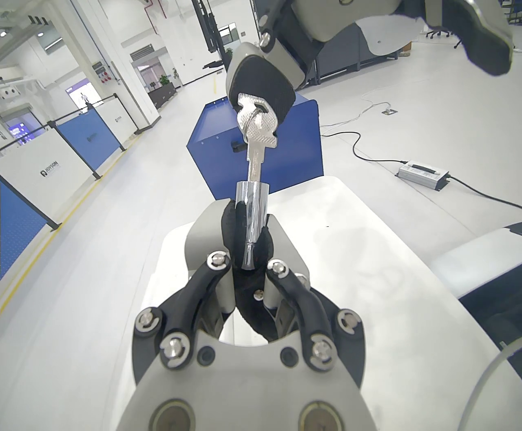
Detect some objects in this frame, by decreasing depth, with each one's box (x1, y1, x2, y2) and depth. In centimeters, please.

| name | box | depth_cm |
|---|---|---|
| green potted plant | [173, 68, 183, 88] | 665.4 |
| gray cabinet | [148, 82, 177, 109] | 635.6 |
| white barrier panel | [96, 98, 137, 147] | 463.6 |
| blue barrier panel | [57, 109, 119, 169] | 372.5 |
| silver power adapter | [396, 160, 449, 191] | 113.4 |

